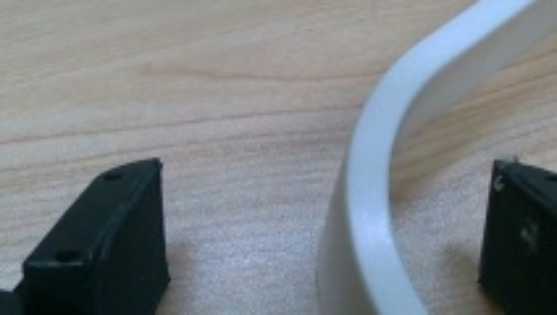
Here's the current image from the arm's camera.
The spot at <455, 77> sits 11 cm from the camera.
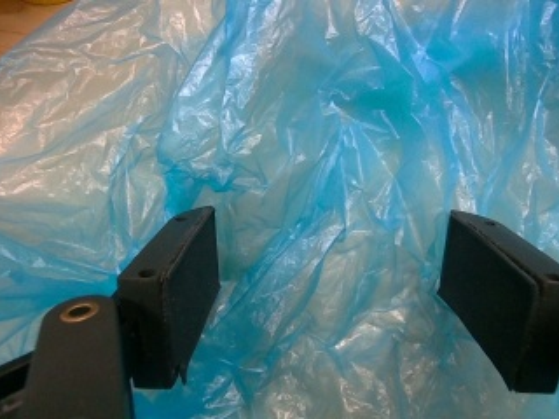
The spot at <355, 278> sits 11 cm from the camera.
